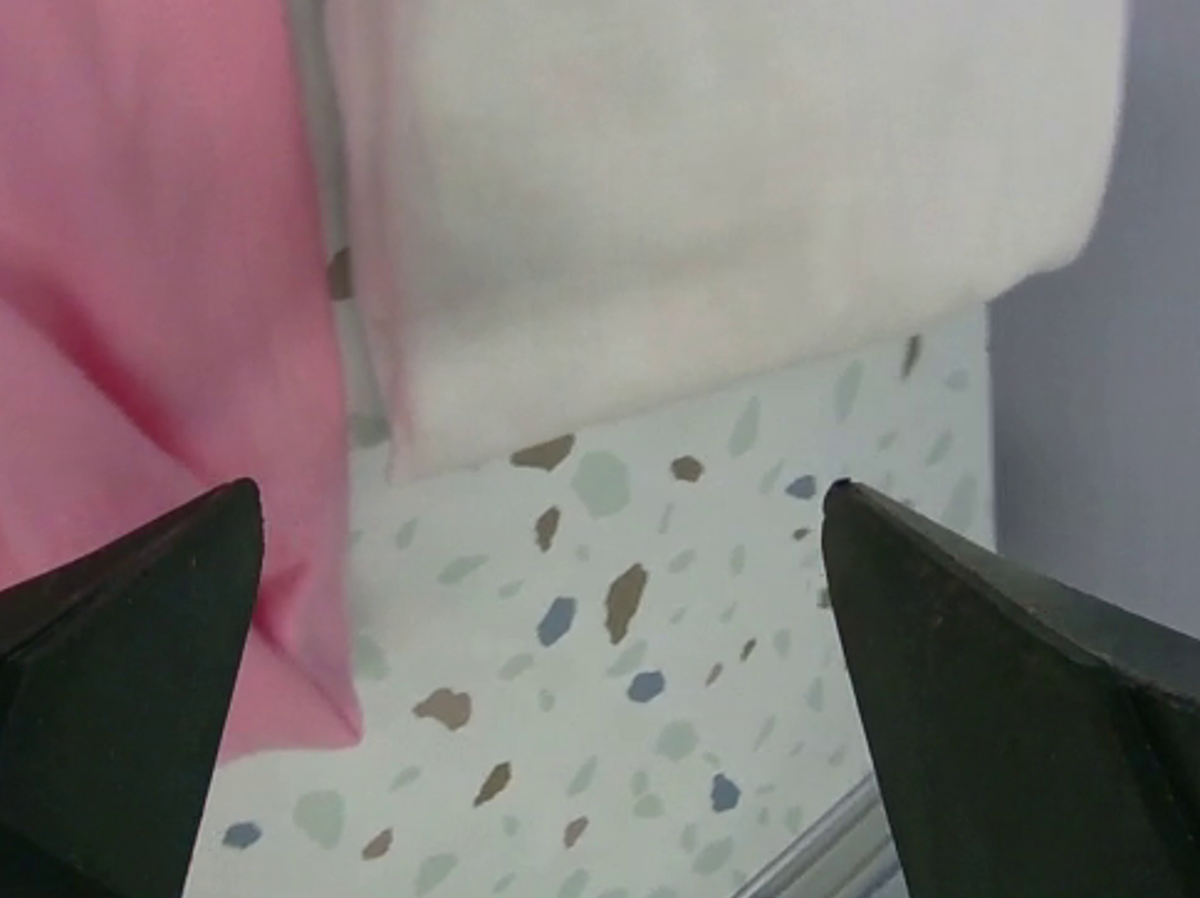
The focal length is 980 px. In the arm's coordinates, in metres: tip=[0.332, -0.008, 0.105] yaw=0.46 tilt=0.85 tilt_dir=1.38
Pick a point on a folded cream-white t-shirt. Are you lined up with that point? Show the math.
Folded cream-white t-shirt: at (728, 80)
Going straight down, the gripper lands at: (325, 395)
Gap right in the image ≈ 0.079 m
Gap up in the image ≈ 0.069 m
Image right, in the arm's axes = (cos(yaw), sin(yaw)) = (cos(0.46), sin(0.46)) = (0.896, 0.444)
Image up, in the arm's axes = (-sin(yaw), cos(yaw)) = (-0.444, 0.896)
Move = gap right × image right + gap up × image up = 0.079 × (0.896, 0.444) + 0.069 × (-0.444, 0.896) = (0.040, 0.097) m
Target = tip + move = (0.332, -0.008) + (0.040, 0.097) = (0.372, 0.089) m
Distance to move = √(0.040² + 0.097²) = 0.105 m
Lined up (within 0.02 m)? 0.105 ≥ 0.02, so no
